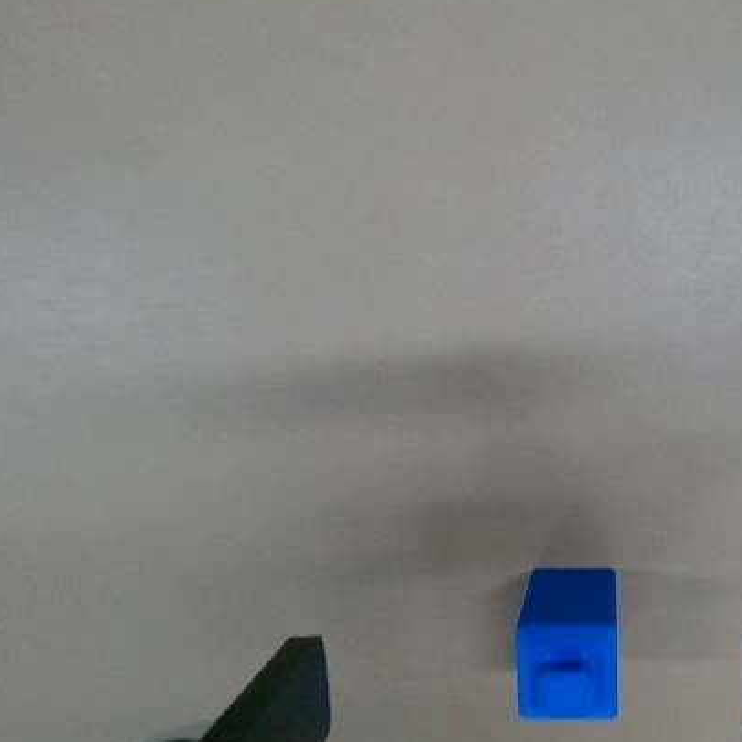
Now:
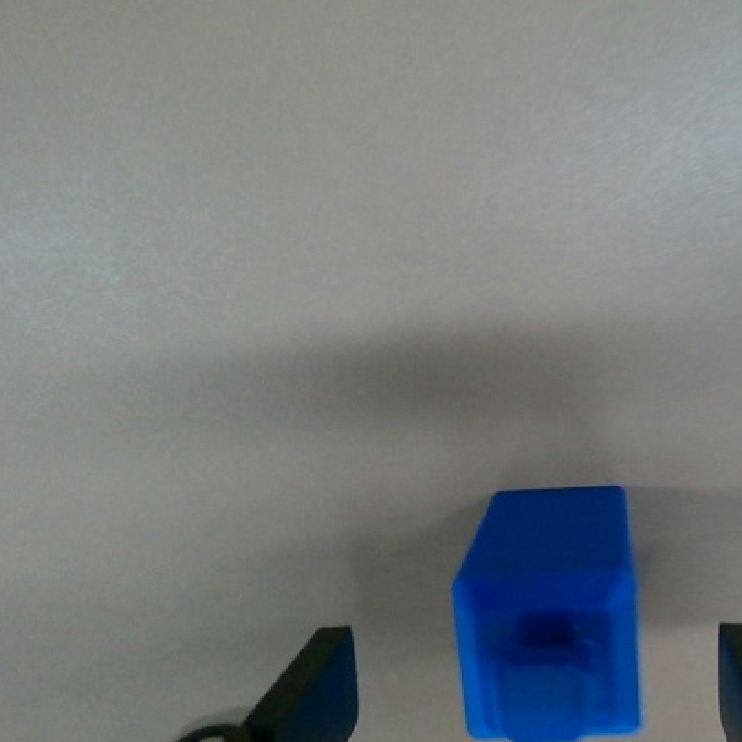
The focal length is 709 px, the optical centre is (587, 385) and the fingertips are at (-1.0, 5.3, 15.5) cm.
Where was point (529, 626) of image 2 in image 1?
[559, 652]
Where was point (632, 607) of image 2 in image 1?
[615, 641]
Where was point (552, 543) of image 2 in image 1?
[572, 603]
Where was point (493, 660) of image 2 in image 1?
[538, 669]
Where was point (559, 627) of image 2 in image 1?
[577, 649]
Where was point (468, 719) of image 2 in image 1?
[520, 703]
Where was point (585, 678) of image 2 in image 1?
[588, 683]
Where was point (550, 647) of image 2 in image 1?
[570, 663]
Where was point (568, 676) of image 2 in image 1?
[580, 682]
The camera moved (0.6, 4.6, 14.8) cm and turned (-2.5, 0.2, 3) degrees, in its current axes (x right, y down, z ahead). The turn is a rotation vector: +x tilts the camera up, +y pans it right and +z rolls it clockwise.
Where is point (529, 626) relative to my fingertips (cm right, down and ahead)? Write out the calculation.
In image 1: (559, 652)
Lens distortion: small
With the camera's turn undone = (559, 652) rotated by (2.5, -0.2, -3) degrees = (570, 618)
Parallax in x = 570 - 529 = 41 px
Pixels from centre = 570 - 587 = -17 px
Depth = (focal length * move right - pixels from centre * move ahead) / parallax = (709 * 0.6 - (-17) * 14.8) / 41 = (425.4 - (-251.6)) / 41 = 677 / 41 = 16.5 cm
Right of the camera = (x - centre x) * depth / focal length = (529 - 587) * 16.5 / 709 = -1.3 cm
Down from the camera = (y - centre y) * depth / focal length = (626 - 385) * 16.5 / 709 = 5.6 cm
Offset = (right, down, depth) - fingertips = (-1.3, 5.6, 16.5) - (-1.0, 5.3, 15.5) = (-0.3, 0.3, 1.0) cm
Between the fingers? maybe
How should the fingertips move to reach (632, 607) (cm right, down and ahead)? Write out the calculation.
In image 1: (615, 641)
Lens distortion: small
With the camera's turn undone = (615, 641) rotated by (2.5, -0.2, -3) degrees = (624, 605)
Parallax in x = 624 - 632 = -8 px, too small to triangulate
Depth by eye ~ 16.9 cm
Right of the camera = (x - centre x) * depth / focal length = (632 - 587) * 16.9 / 709 = 1.1 cm
Down from the camera = (y - centre y) * depth / focal length = (607 - 385) * 16.9 / 709 = 5.3 cm
Offset = (right, down, depth) - fingertips = (1.1, 5.3, 16.9) - (-1.0, 5.3, 15.5) = (2.1, 0.0, 1.4) cm
Between the fingers? maybe
